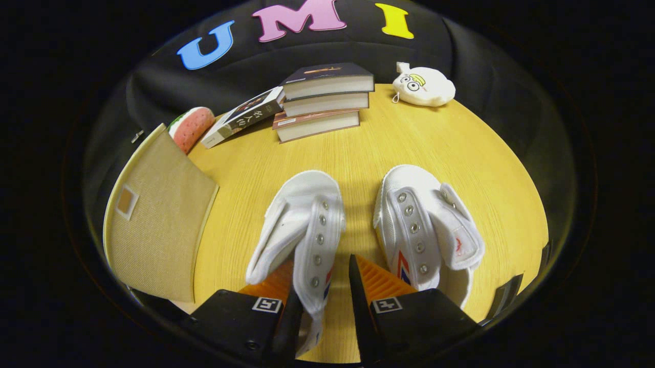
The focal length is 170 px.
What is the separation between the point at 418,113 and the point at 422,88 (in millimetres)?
82

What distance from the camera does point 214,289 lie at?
159 mm

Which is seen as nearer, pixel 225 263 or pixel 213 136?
pixel 225 263

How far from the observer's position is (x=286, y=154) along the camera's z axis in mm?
297

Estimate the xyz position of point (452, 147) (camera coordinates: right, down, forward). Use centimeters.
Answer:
(22.1, -9.1, 24.0)

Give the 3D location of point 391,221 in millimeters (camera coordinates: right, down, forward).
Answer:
(57, 34, 153)

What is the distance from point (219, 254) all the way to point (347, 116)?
355 millimetres

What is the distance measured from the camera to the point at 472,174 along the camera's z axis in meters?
0.198

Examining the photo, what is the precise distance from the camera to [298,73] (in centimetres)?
29.4

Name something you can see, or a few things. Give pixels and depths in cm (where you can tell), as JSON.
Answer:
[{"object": "storage box", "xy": [158, 214]}, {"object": "watermelon-patterned cushion", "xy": [191, 128]}, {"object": "books", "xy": [322, 100], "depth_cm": 26.5}, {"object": "white plush toy", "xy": [423, 86], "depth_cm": 27.8}]

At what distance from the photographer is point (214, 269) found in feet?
0.590

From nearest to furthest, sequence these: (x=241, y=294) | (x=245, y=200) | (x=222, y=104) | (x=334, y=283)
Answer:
(x=241, y=294) → (x=334, y=283) → (x=245, y=200) → (x=222, y=104)

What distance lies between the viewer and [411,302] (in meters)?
0.058

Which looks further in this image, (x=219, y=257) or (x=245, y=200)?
(x=245, y=200)

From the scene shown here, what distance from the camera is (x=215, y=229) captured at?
0.729 ft

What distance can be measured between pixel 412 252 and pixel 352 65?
469 millimetres

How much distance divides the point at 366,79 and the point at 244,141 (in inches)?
12.54

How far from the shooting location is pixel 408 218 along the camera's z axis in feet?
0.445
